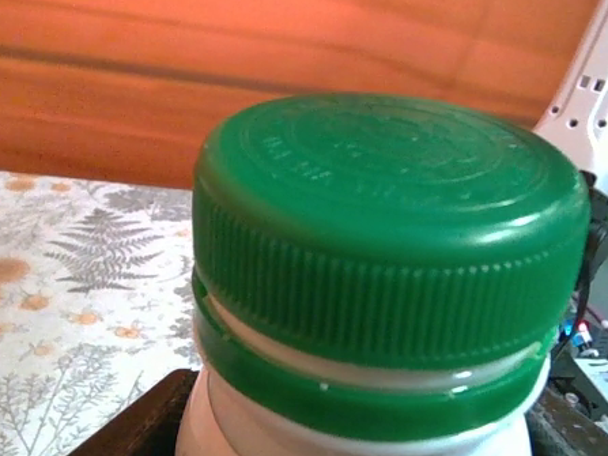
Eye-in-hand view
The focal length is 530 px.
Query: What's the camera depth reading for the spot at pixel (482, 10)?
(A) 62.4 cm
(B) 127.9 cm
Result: A
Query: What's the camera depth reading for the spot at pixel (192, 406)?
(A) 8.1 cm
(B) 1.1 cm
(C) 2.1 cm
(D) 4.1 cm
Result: A
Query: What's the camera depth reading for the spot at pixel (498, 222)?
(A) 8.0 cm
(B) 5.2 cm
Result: B
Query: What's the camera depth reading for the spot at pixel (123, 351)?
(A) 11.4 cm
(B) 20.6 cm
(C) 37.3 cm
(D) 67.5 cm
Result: C
